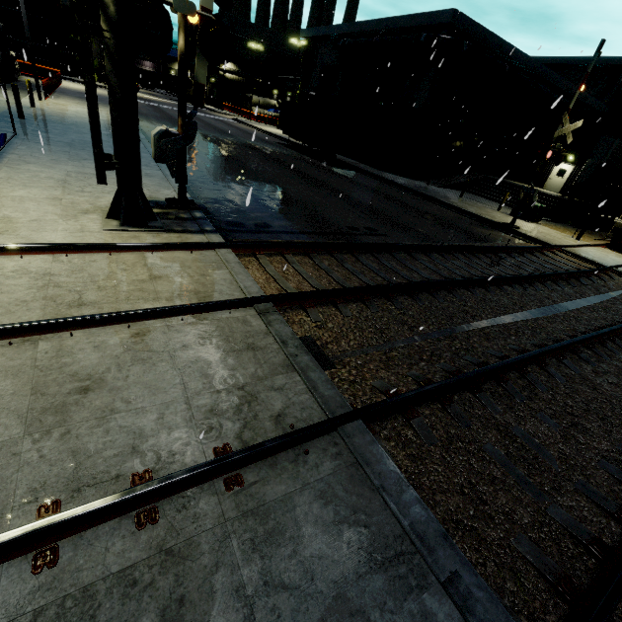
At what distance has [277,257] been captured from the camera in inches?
275

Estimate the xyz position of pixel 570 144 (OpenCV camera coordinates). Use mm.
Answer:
(23247, -14940, 28246)

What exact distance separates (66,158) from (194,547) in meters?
11.6

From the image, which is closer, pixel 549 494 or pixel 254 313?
pixel 549 494

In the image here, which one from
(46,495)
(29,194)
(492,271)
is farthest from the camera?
(492,271)

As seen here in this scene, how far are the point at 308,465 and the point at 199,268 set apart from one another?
3.91 metres

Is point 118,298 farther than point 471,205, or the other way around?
point 471,205

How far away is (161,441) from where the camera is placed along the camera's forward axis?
2734 millimetres

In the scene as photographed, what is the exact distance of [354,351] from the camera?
4.87m

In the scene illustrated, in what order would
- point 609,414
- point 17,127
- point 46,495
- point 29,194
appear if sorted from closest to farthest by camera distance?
point 46,495 < point 609,414 < point 29,194 < point 17,127

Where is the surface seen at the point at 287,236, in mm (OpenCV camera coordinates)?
(-637, -2047, 8642)

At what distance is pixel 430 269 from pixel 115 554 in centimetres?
840

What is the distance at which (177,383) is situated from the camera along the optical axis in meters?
3.30

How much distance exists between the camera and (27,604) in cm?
178

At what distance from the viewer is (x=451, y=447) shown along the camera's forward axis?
350 centimetres

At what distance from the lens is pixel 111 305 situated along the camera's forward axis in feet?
13.5

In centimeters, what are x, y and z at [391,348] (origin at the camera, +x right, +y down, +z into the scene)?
(130, 60, 511)

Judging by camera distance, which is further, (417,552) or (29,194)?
(29,194)

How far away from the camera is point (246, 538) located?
2.27m

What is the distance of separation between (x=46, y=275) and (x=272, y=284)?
330 cm

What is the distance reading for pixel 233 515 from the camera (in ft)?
7.79

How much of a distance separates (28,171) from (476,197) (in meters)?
27.2

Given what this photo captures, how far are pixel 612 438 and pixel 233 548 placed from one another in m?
5.03
